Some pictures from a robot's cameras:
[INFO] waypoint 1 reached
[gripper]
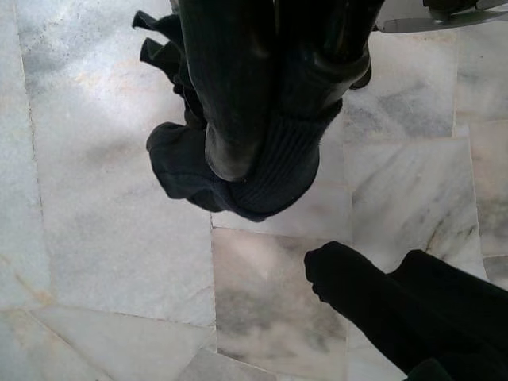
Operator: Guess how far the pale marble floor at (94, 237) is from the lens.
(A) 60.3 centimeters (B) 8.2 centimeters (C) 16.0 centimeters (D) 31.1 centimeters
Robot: A
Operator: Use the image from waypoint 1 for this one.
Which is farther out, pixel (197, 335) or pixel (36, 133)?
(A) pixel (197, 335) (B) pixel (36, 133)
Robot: A
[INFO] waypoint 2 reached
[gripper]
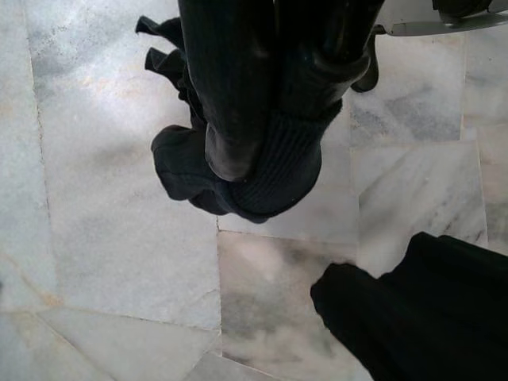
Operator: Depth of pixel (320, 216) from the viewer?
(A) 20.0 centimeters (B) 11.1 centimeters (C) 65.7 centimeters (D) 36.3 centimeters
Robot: C
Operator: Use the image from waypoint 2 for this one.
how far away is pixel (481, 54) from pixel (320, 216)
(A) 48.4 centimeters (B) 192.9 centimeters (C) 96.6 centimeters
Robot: A
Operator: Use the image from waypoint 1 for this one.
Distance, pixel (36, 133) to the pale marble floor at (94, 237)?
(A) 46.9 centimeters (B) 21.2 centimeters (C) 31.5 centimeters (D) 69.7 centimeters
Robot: B
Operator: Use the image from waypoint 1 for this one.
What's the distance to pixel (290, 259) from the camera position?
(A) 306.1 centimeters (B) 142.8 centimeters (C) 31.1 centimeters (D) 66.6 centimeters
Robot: D
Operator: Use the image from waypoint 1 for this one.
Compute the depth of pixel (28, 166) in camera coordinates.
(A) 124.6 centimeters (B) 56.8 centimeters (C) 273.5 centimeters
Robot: B
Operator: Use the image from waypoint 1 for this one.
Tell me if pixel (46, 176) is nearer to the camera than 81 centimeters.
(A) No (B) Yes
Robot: B
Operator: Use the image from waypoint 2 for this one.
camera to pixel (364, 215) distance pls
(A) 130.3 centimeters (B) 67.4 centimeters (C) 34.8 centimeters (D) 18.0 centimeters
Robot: B
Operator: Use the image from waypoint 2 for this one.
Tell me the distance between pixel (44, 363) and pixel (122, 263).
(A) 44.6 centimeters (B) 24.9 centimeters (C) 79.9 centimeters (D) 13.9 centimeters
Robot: B
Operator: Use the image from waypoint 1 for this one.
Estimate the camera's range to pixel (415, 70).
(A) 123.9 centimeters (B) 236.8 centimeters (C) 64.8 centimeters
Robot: C
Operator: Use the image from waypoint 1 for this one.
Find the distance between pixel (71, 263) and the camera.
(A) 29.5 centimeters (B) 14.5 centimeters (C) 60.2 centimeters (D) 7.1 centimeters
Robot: C
